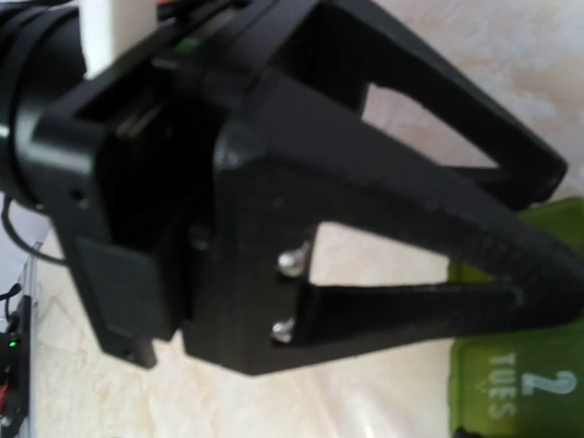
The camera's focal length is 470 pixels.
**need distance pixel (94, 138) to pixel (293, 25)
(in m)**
0.053 m

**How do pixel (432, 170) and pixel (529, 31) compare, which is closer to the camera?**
pixel (432, 170)

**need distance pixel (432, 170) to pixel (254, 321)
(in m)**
0.043 m

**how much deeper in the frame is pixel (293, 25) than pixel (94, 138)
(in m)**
0.034 m

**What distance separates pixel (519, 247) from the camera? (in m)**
0.077 m

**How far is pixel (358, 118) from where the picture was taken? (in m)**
0.076 m

